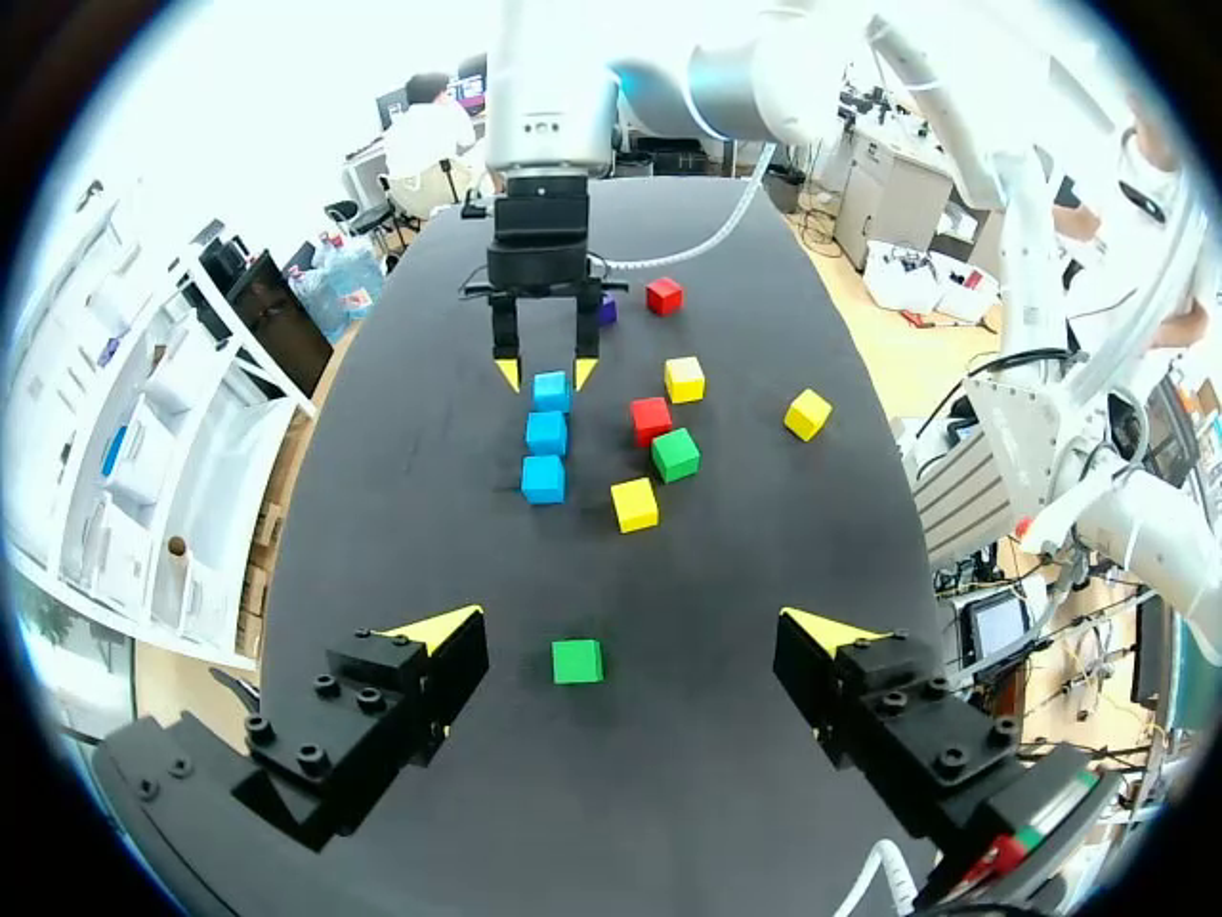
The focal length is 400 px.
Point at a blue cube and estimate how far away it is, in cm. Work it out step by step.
Pixel: (541, 469)
Endpoints: (543, 455), (543, 503)
Size in the image = 503 - 455 = 48 px
True size ≈ 4.0 cm
Depth = focal length × true size / size in the image = 400 × 4.0 / 48 = 33.3 cm
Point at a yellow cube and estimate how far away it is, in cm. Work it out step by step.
Pixel: (634, 501)
Endpoints: (630, 483), (641, 527)
Size in the image = √((641 - 630)² + (527 - 483)²) = 45 px
True size ≈ 3.6 cm
Depth = focal length × true size / size in the image = 400 × 3.6 / 45 = 32.0 cm
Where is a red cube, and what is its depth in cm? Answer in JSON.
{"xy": [652, 415], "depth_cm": 34.6}
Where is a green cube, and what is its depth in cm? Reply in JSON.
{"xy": [676, 457], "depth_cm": 32.6}
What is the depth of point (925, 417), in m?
1.267
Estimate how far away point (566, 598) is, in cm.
30.5
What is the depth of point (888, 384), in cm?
134.5
